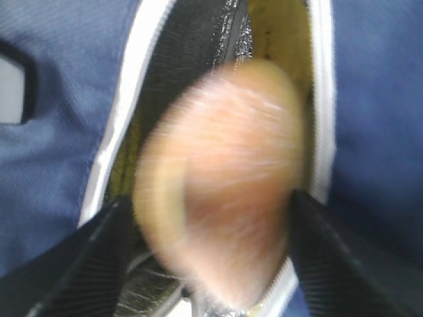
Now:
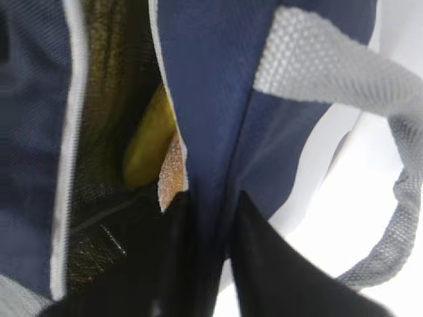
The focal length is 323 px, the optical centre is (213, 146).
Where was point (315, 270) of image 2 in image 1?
on the gripper
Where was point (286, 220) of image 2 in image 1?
out of view
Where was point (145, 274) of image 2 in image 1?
on the gripper
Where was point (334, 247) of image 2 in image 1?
out of view
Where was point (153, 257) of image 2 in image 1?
on the gripper
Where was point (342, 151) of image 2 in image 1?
out of view
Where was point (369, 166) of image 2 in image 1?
out of view
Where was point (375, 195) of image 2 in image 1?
out of view
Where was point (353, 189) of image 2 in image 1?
out of view
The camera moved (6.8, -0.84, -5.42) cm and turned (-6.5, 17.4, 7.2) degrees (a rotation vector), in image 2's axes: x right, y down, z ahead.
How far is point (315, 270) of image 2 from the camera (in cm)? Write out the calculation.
Same point in image 1: it moves with the camera, so can't triangulate
Estimated depth ≈ 7.2 cm
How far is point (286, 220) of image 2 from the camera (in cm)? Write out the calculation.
Same point in image 1: out of view, so can't triangulate
Estimated depth ≈ 29.1 cm
